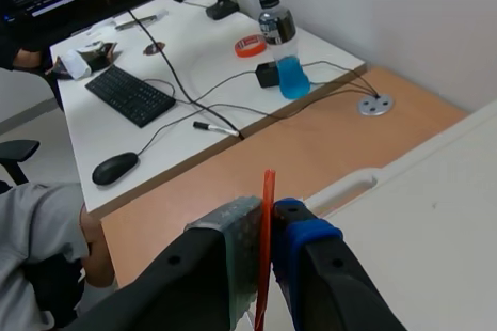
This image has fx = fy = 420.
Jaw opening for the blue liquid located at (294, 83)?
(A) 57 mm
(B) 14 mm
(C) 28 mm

(A) 57 mm

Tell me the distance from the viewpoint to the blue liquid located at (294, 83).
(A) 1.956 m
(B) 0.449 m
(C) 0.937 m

(C) 0.937 m

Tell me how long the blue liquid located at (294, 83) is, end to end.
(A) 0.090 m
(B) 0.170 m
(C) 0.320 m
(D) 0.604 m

(A) 0.090 m

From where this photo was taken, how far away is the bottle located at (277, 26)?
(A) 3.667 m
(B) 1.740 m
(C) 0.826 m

(C) 0.826 m

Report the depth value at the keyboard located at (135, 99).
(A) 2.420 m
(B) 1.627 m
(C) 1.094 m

(C) 1.094 m

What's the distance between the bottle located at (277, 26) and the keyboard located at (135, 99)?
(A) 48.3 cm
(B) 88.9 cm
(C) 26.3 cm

(A) 48.3 cm

